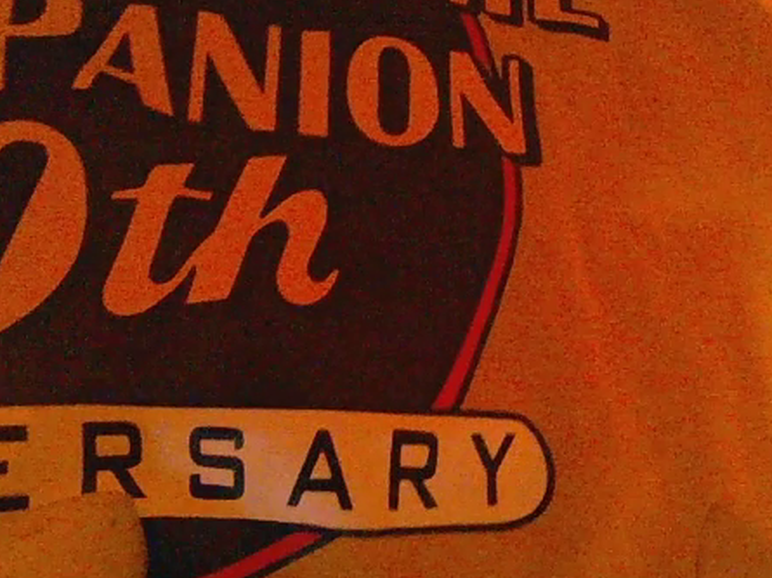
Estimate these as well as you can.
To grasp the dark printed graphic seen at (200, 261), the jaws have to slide left.
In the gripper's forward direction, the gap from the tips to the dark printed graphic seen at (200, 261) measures 0.030 m.
